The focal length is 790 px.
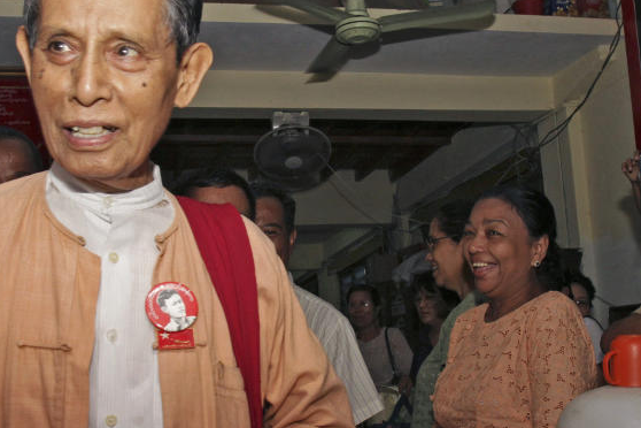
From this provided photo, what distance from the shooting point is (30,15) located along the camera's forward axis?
1100 mm

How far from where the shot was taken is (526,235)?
2.41m

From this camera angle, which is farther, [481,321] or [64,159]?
[481,321]

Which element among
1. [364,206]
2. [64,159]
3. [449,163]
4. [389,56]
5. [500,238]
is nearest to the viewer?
[64,159]

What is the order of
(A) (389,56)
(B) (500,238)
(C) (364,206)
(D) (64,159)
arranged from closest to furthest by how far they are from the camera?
(D) (64,159)
(B) (500,238)
(A) (389,56)
(C) (364,206)

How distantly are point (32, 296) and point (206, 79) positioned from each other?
15.3ft

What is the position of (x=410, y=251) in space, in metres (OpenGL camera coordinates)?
(0.98, -0.41, -8.62)

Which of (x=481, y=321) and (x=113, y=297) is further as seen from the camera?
(x=481, y=321)

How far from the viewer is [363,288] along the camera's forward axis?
6418mm

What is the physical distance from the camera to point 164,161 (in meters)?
7.84

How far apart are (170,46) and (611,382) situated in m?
1.15

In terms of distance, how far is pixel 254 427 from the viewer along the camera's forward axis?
1.06m

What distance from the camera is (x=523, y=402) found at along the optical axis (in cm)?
205

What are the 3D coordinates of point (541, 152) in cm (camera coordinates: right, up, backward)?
(174, 48, -635)

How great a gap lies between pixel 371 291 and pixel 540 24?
7.77 feet

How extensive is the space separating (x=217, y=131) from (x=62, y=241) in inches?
243

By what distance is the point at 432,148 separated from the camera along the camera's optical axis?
8652mm

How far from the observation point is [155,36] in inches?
43.0

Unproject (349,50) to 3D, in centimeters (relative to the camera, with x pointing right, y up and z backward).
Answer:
(19, 108, -533)

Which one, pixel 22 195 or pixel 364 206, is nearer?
pixel 22 195

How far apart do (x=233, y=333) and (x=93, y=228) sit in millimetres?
244

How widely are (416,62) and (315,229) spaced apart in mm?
5846

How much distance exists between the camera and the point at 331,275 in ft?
45.5
